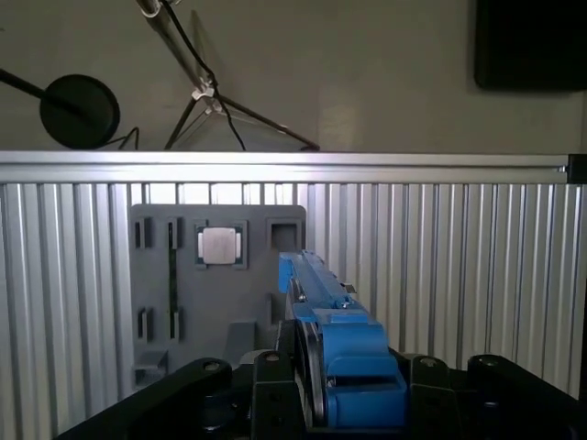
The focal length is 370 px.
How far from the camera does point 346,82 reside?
1258mm

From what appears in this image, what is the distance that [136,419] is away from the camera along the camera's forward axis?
0.083m

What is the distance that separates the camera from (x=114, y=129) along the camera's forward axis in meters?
1.194

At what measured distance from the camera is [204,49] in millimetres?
1208

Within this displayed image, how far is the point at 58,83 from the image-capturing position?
1.155 metres

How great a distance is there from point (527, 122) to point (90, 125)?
1.533 metres

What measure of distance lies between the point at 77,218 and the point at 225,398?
1.334 feet

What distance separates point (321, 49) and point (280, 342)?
129.2cm

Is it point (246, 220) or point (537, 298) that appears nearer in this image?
point (246, 220)

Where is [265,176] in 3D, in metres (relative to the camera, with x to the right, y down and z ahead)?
(-0.033, -0.059, 0.444)

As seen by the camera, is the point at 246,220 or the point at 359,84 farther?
the point at 359,84

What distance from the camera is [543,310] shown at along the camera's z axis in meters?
0.491

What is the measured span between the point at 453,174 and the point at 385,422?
424 millimetres

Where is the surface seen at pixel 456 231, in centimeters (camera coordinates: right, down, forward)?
(21.1, 0.8, 46.8)

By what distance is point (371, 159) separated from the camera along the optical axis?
45.4cm

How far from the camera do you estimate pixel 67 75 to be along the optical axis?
1.178 meters

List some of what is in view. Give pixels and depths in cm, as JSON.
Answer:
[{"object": "tripod", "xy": [197, 92], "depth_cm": 88.6}, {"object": "disk", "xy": [315, 365], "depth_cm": 11.6}]

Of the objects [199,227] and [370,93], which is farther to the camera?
[370,93]
